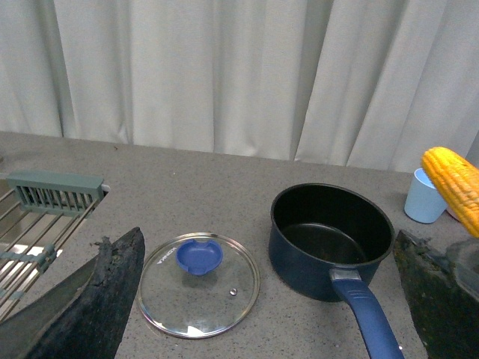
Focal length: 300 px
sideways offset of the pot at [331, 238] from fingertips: 14.5 centimeters to the right
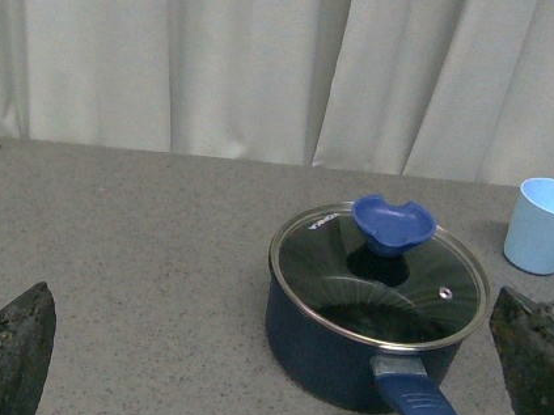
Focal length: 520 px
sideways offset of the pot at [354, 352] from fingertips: 8.3 centimeters to the right
